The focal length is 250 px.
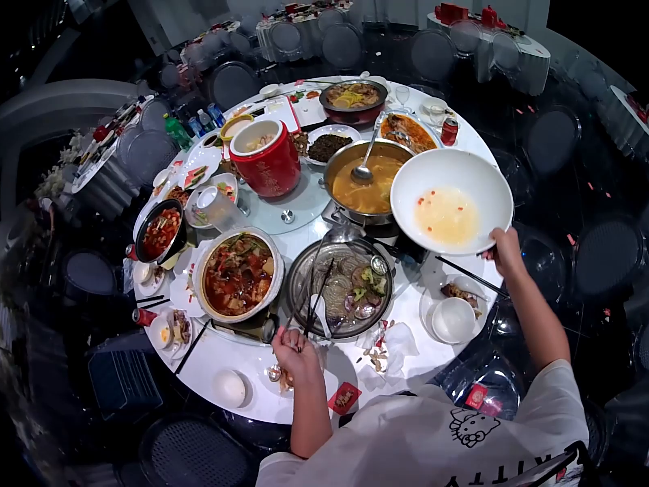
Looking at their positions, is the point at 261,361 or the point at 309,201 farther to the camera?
the point at 309,201

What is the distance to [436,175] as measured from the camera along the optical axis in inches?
19.62

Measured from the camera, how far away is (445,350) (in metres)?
0.59

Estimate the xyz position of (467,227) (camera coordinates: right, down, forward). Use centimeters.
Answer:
(29.1, -3.3, 44.7)

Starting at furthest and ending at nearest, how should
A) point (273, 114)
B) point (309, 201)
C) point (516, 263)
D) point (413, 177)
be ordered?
point (273, 114) → point (309, 201) → point (413, 177) → point (516, 263)

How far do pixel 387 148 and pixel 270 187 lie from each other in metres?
0.41

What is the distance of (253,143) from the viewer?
2.684 feet

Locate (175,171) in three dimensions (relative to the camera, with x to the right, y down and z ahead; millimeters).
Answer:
(-842, -403, 1180)

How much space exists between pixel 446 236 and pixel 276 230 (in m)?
0.58

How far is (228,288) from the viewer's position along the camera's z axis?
0.62m

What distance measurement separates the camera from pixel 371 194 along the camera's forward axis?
2.280ft

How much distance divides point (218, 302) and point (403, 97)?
3.680ft

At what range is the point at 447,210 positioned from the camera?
1.589 feet

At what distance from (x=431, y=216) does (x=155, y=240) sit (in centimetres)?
92.9

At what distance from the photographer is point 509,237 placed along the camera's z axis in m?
0.34

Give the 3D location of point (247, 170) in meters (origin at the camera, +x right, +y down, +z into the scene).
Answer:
(-0.263, -0.246, 0.799)

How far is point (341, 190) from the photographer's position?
72.0 cm

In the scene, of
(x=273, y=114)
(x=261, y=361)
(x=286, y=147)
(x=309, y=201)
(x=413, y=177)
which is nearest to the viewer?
(x=413, y=177)

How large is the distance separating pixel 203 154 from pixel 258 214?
0.46 m

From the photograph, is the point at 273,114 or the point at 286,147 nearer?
the point at 286,147

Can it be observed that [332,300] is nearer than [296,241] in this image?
Yes

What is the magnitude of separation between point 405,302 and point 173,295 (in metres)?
0.79

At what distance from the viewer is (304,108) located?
1126mm
